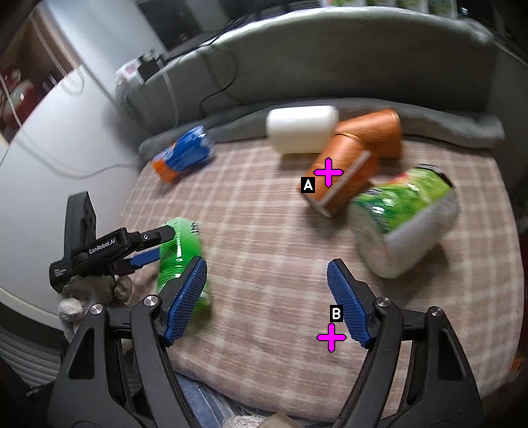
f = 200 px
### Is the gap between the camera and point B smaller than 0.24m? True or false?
True

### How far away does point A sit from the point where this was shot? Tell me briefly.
0.206m or so.

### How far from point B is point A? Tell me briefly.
It's about 0.173m.

